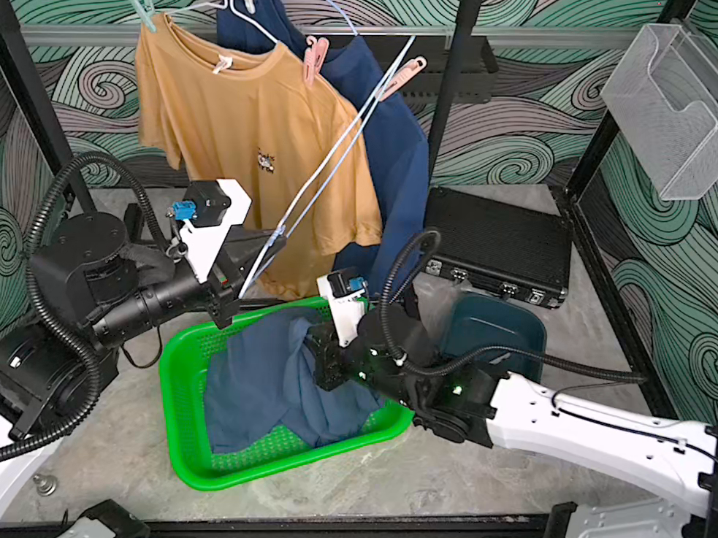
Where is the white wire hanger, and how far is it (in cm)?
(230, 3), 62.9 cm
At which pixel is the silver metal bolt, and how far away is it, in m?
(47, 485), 0.805 m
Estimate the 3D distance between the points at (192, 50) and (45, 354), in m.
0.473
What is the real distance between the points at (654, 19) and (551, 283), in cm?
51.0
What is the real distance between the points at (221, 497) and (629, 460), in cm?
57.3
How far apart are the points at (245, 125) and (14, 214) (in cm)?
59.5
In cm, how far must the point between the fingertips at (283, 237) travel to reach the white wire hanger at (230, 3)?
29.5
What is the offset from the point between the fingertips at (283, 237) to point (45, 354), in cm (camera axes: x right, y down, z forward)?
-18.2, 9.0, -13.4
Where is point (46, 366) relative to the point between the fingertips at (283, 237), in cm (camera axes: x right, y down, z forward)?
-17.8, 9.8, -14.2
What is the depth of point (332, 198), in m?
0.704
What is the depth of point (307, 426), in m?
0.811
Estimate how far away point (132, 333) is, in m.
0.469
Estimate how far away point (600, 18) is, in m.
0.968
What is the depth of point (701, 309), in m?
0.900
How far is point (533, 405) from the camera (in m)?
0.516
